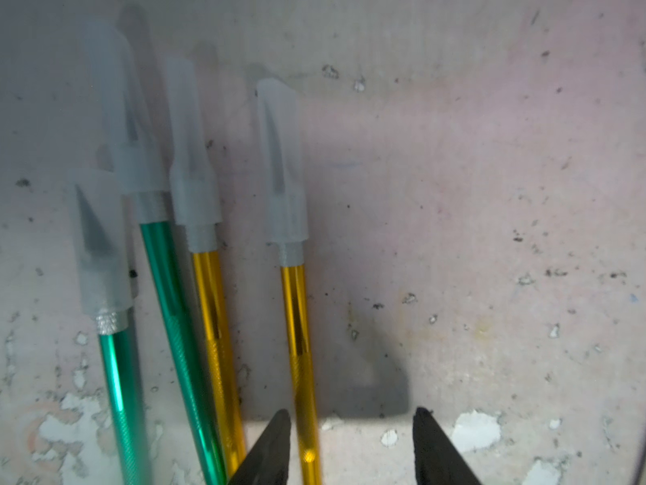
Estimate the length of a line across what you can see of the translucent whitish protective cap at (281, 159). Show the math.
Real size: about 1.1 cm
Endpoints: (264, 161), (301, 158)
Size in pixels = sqrt((301 - 264)^2 + (161 - 158)^2) = 37 px
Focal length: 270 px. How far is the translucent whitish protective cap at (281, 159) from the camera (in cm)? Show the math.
Distance from the camera = focal length * real size / size in pixels = 270 * 1.1 / 37 = 8.0 cm
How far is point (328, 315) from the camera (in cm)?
9.2
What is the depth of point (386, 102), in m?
0.08
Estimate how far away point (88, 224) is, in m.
0.09
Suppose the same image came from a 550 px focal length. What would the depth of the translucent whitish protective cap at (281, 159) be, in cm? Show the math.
Distance from the camera = focal length * real size / size in pixels = 550 * 1.1 / 37 = 16.4 cm
